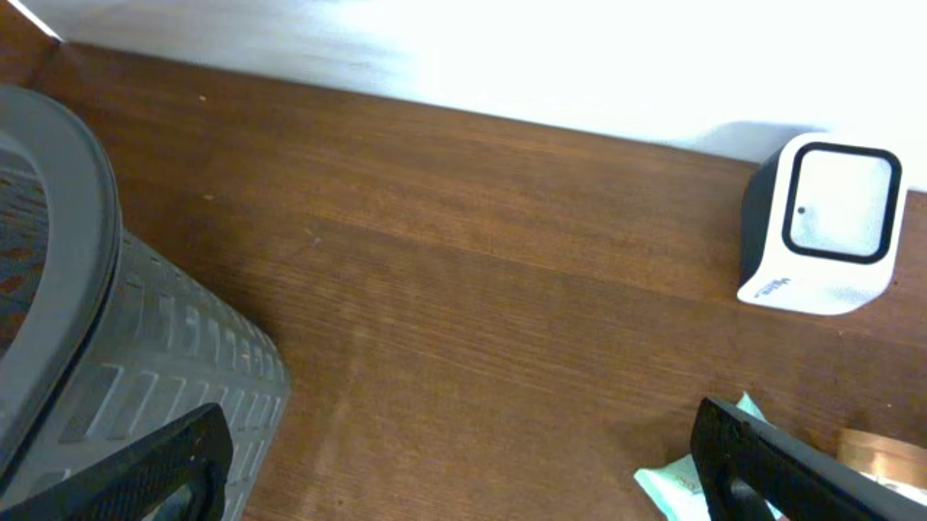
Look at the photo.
Input: How far away along the pointing direction is the grey basket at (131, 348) from the gripper fingertips? A rough figure will do. Reply in plain English.
Output: Approx. 8 centimetres.
Input: Tell me the sideways offset of the grey basket relative to the end effector. A rough figure will do. Reply in plain English.
Output: That's 13 centimetres left.
